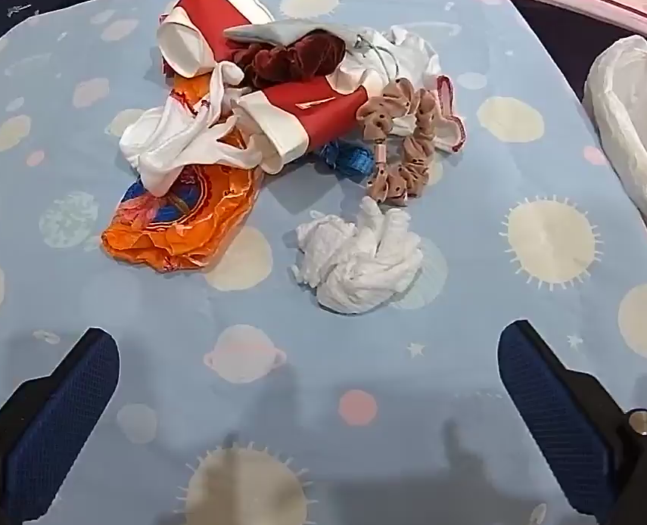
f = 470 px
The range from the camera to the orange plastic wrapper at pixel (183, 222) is 27.8cm.
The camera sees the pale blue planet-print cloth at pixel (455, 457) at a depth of 21.4cm.
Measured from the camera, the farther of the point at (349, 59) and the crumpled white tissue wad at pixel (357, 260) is the point at (349, 59).
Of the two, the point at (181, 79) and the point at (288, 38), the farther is the point at (181, 79).
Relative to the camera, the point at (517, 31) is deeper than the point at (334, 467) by 16.8cm.
